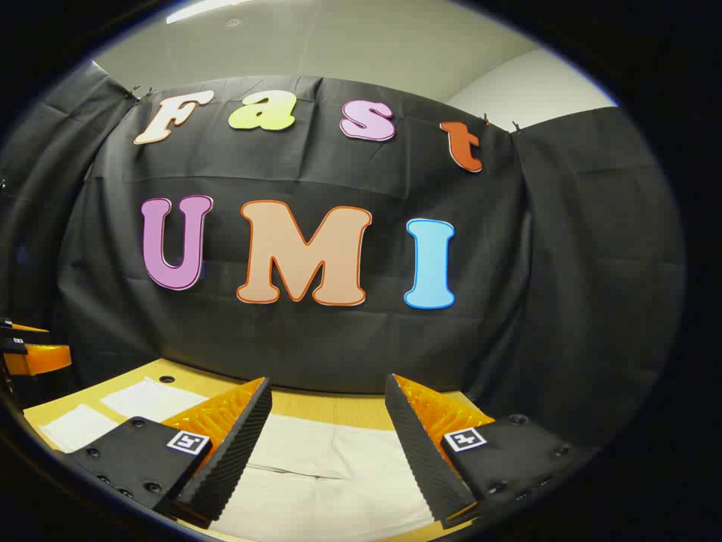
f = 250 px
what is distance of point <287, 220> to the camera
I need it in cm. The range from the camera to point <287, 220> is 52.6 centimeters.
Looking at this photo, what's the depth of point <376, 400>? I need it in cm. The camera is separated from point <376, 400> by 59.2 centimeters.
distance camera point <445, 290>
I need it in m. From the viewpoint of this photo, point <445, 290> is 0.638 meters away.
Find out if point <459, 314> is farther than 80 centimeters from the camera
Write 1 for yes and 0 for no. 0
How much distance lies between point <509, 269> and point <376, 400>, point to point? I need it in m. The direct distance between point <509, 269> and point <376, 400> works out to 0.626 meters.
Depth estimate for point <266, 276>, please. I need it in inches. From the lens, point <266, 276> is about 20.7 inches away.
